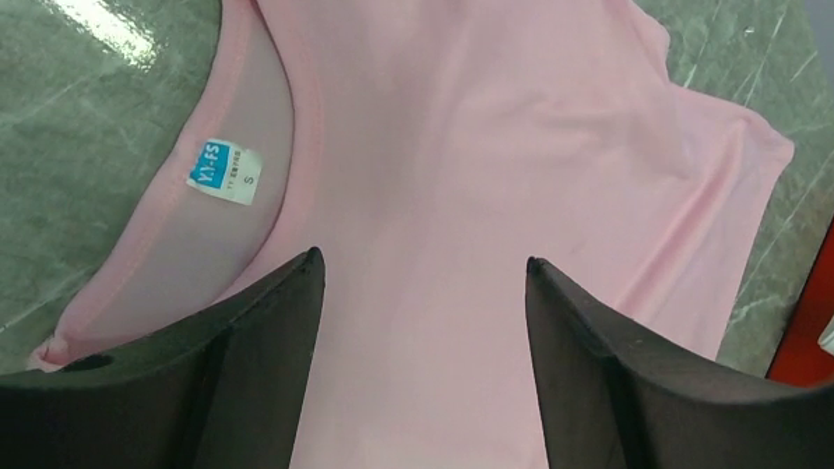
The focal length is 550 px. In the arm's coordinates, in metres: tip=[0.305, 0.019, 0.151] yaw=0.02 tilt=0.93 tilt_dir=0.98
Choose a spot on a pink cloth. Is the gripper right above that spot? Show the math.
Pink cloth: at (436, 10)
Spot straight below the gripper: (258, 199)
Gap right in the picture ≈ 0.100 m
Gap up in the picture ≈ 0.096 m
Picture right, in the arm's axes = (cos(yaw), sin(yaw)) = (cos(0.02), sin(0.02)) = (1.000, 0.020)
Picture up, in the arm's axes = (-sin(yaw), cos(yaw)) = (-0.020, 1.000)
Move = gap right * picture right + gap up * picture up = 0.100 * (1.000, 0.020) + 0.096 * (-0.020, 1.000) = (0.098, 0.098) m
New position = tip + move = (0.305, 0.019) + (0.098, 0.098) = (0.403, 0.117) m
Distance to move = sqrt(0.098^2 + 0.098^2) = 0.139 m
Lined up (within 0.02 m)? 0.139 >= 0.02, so no
